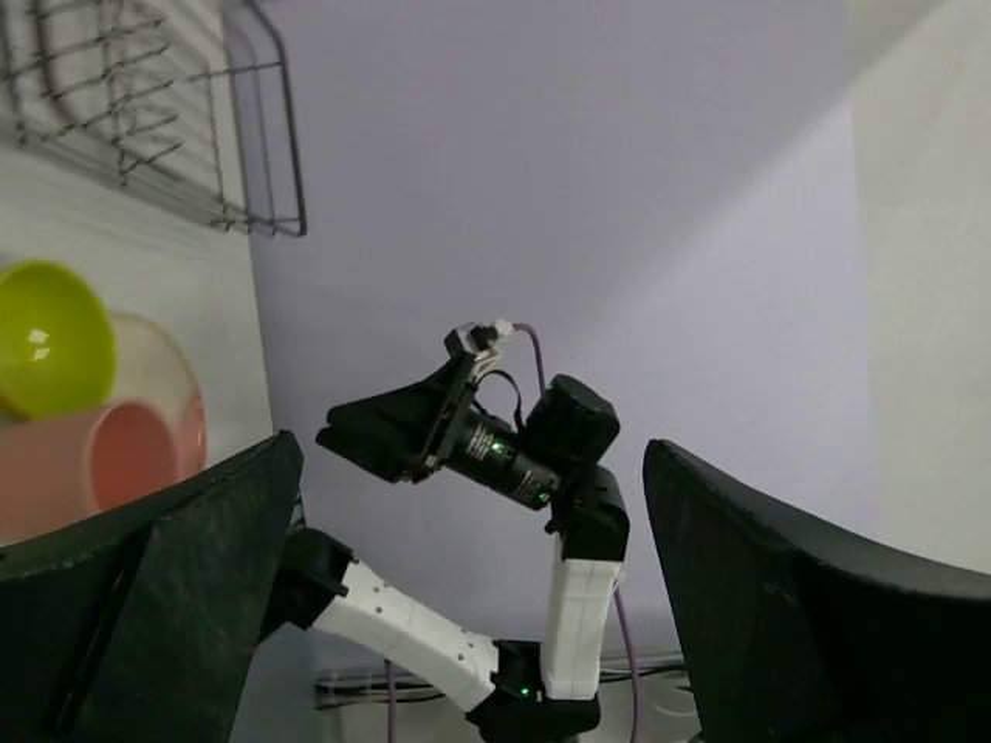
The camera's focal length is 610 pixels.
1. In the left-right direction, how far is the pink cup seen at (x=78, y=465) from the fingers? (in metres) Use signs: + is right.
-0.218
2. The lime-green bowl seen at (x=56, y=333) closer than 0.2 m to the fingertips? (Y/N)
N
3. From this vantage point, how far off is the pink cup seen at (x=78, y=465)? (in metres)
0.322
